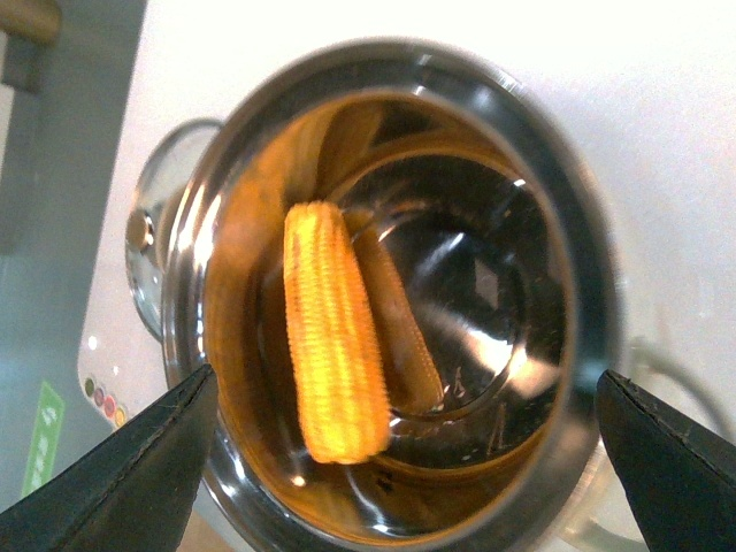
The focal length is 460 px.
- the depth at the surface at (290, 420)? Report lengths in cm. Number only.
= 28.7
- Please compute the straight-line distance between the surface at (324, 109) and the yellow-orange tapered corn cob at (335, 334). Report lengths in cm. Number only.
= 11.3
